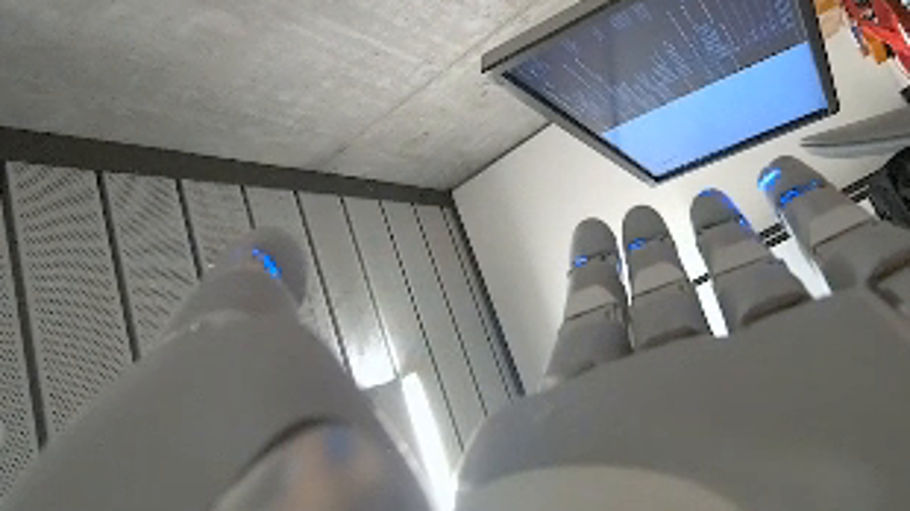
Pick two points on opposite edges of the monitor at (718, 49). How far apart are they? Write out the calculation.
Physical size ≈ 36.2 cm
Endpoints: (566, 130), (810, 1)
Size in pixels = sqrt((810 - 566)^2 + (130 - 1)^2) = 276 px
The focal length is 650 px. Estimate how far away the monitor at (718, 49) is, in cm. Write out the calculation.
Distance from the camera = focal length * physical size / size in pixels = 650 * 36.2 / 276 = 85.3 cm
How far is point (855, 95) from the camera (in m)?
2.107
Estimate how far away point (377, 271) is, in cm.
220.4
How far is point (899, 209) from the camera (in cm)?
159.4
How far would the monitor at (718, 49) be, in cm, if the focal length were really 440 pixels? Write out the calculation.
Distance from the camera = focal length * physical size / size in pixels = 440 * 36.2 / 276 = 57.7 cm
